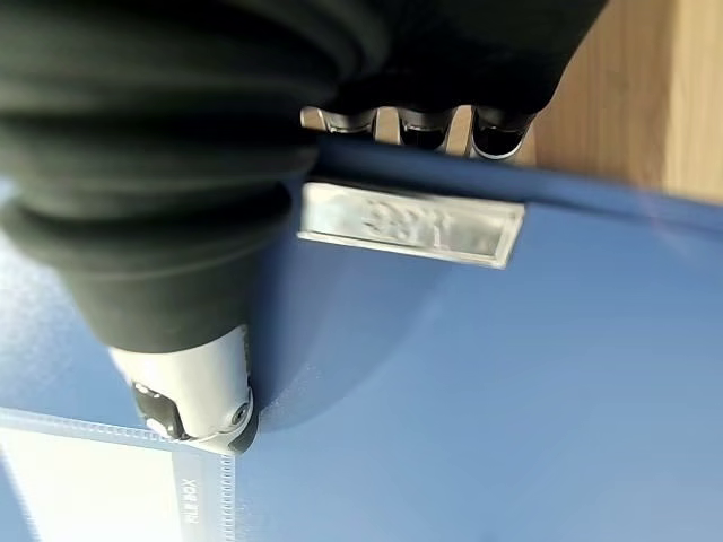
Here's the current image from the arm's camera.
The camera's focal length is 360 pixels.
camera range to pixel (246, 365): 102 millimeters
sensor-to-pixel (526, 409) distance: 106 millimeters
camera proximity pixel (395, 475) vs pixel (445, 281): Pixel (445, 281)
pixel (610, 128) distance to camera: 449 millimeters
front-most of pixel (194, 282), pixel (543, 201): Pixel (194, 282)
spatial distance pixel (543, 201) to pixel (526, 409): 60 millimeters
pixel (194, 282) to pixel (395, 475) dist: 97 millimeters
